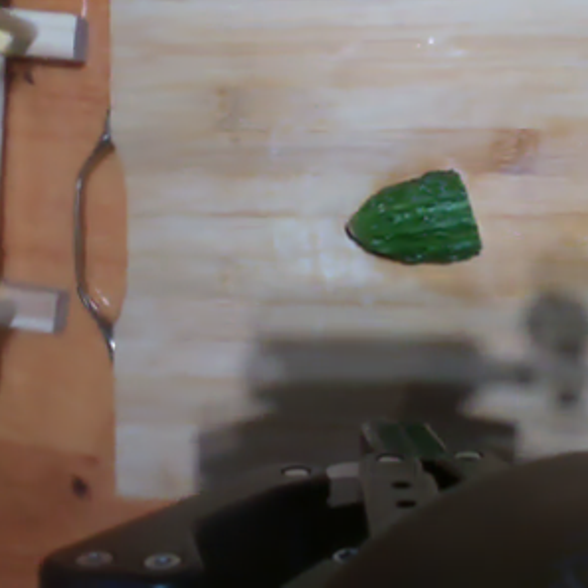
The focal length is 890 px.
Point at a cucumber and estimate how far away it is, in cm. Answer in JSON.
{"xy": [414, 224], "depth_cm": 35.9}
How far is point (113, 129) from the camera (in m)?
0.404
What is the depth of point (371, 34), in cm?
38.9
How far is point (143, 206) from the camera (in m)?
0.404
